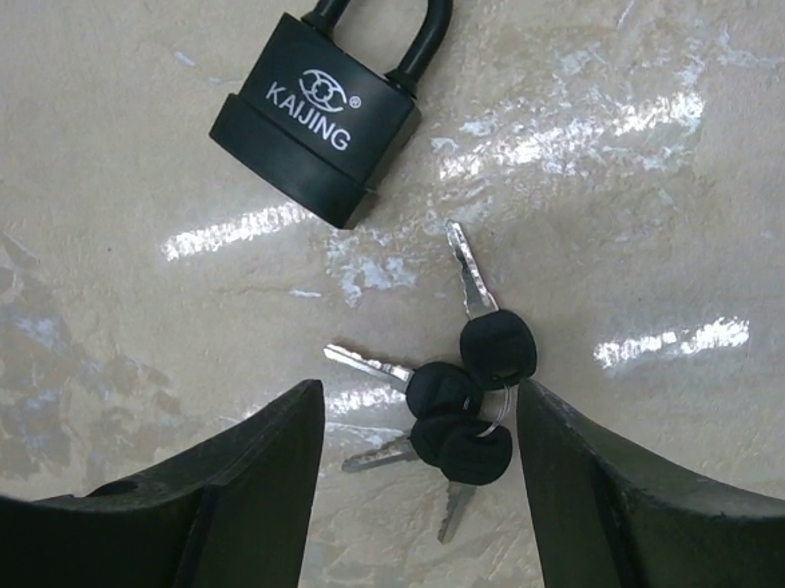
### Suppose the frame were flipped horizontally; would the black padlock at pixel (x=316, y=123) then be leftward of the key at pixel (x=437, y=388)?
no

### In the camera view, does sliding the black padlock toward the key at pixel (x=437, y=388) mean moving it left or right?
right

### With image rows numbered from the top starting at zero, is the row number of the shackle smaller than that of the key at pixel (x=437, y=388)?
yes

